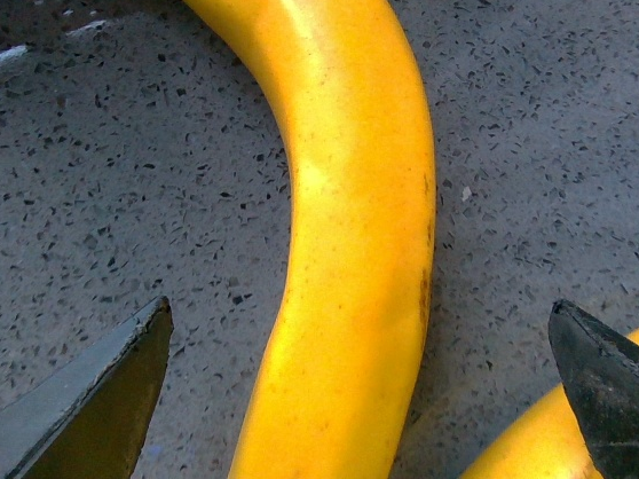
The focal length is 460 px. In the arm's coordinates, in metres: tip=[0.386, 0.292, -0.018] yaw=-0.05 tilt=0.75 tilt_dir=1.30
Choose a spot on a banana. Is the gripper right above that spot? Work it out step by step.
Banana: at (293, 4)
Spot straight below the gripper: (358, 311)
Error right in the image ~ -0.017 m
Error up in the image ~ 0.069 m
Image right, in the arm's axes = (cos(yaw), sin(yaw)) = (cos(-0.05), sin(-0.05)) = (0.999, -0.050)
Image up, in the arm's axes = (-sin(yaw), cos(yaw)) = (0.050, 0.999)
Move = error right * image right + error up * image up = -0.017 * (0.999, -0.050) + 0.069 * (0.050, 0.999) = (-0.014, 0.070) m
Goal = tip + move = (0.386, 0.292) + (-0.014, 0.070) = (0.372, 0.362) m
Length of the move = sqrt((-0.014)**2 + 0.070**2) = 0.071 m
Lined up (within 0.02 m)? 0.071 >= 0.02, so no
